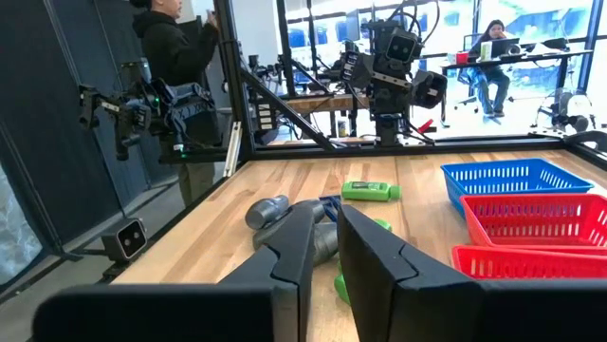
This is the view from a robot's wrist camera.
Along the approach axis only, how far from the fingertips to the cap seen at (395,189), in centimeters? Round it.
38 cm
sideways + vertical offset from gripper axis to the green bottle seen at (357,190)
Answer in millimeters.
81 mm to the right and 161 mm down
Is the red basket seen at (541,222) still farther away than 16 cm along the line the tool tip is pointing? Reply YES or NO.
YES
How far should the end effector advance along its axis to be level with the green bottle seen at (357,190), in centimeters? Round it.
39 cm
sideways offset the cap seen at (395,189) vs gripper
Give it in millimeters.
144 mm to the right
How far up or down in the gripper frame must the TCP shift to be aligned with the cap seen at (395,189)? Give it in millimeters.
157 mm down
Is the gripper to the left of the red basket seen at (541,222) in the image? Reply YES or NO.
YES
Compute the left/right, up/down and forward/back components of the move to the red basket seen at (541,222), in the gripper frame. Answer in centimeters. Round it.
29 cm to the right, 14 cm down and 24 cm forward
